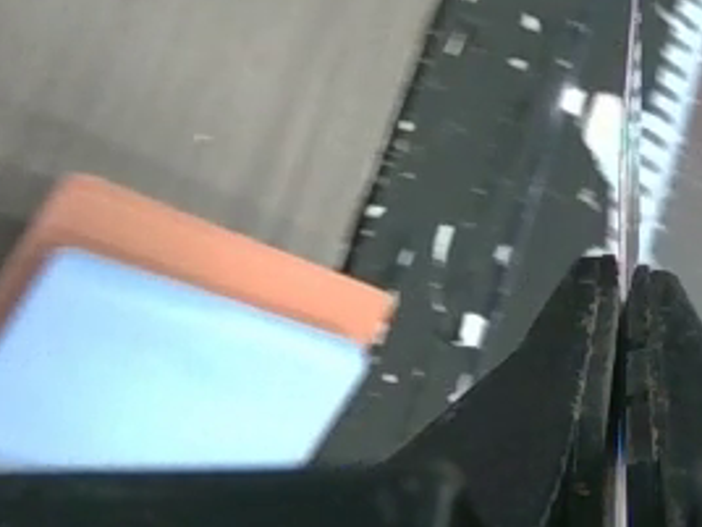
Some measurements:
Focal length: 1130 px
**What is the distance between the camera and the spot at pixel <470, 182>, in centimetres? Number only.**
40.7

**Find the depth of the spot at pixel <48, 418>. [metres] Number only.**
0.316

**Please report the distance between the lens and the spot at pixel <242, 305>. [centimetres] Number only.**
32.4

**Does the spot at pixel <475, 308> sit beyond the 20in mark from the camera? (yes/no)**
no

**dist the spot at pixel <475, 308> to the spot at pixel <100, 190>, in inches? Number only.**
6.1

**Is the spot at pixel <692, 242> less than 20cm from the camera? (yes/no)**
no

